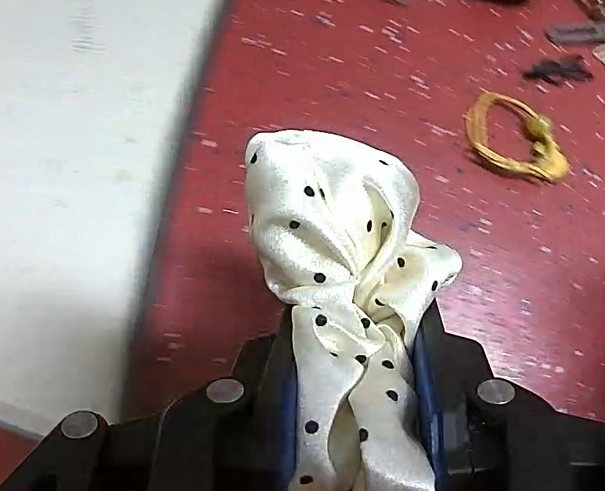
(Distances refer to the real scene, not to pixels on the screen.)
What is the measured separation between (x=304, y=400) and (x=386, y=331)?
23mm

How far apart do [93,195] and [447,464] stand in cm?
21.2

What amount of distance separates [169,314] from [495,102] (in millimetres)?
209

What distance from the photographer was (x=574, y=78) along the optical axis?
0.848ft

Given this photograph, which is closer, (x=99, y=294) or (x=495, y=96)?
(x=99, y=294)

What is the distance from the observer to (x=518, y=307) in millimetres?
220

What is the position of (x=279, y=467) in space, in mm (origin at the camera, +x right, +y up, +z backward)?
(-4, -35, -70)

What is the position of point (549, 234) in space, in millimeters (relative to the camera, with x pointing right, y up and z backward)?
(128, 3, -230)

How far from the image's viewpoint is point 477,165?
24.0 centimetres

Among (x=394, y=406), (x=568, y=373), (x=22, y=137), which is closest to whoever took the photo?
(x=394, y=406)

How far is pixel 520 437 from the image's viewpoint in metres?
0.066

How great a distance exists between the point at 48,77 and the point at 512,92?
27.6cm

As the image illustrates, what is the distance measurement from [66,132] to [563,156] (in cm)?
27.8

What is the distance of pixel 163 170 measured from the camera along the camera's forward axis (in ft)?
0.763

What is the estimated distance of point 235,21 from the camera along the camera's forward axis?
0.863 feet

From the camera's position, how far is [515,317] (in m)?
0.218

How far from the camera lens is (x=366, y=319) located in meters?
0.100

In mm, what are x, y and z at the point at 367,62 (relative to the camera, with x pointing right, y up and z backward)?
(36, 103, -257)

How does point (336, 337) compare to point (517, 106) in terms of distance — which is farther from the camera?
point (517, 106)

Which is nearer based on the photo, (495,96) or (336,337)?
(336,337)

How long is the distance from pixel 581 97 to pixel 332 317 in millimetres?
251

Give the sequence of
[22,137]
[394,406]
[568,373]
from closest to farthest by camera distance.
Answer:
1. [394,406]
2. [568,373]
3. [22,137]

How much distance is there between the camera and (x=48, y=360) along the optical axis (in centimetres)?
20.6
